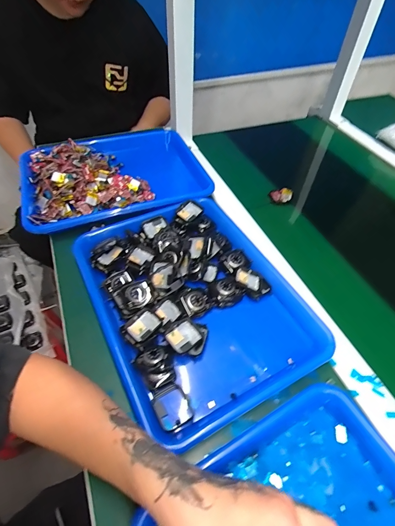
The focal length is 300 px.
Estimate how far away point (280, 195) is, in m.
0.565
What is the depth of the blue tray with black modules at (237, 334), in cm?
42.8
